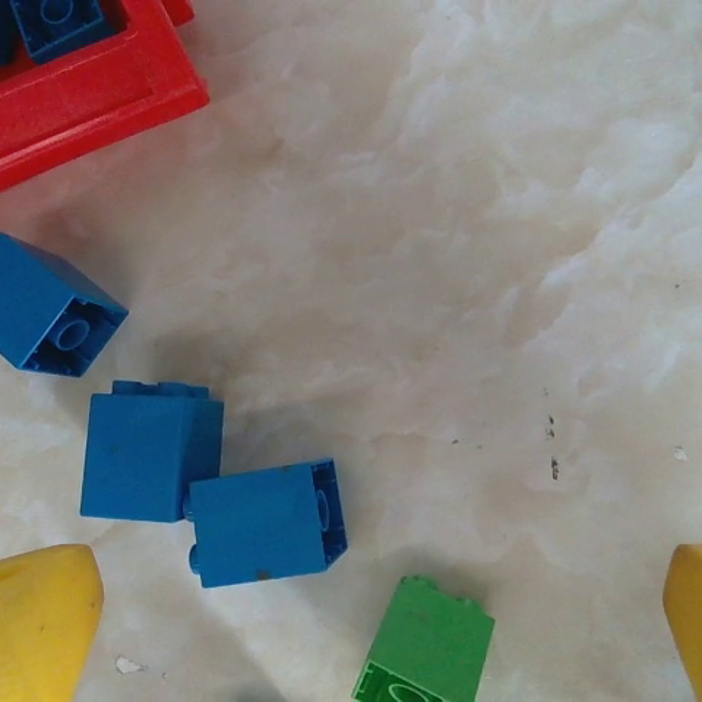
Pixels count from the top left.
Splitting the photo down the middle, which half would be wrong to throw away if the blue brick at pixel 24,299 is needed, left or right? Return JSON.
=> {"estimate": "left"}
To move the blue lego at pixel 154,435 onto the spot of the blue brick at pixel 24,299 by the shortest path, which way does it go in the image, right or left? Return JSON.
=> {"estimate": "left"}
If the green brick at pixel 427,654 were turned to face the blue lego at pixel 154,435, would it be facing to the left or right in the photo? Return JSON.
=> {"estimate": "left"}
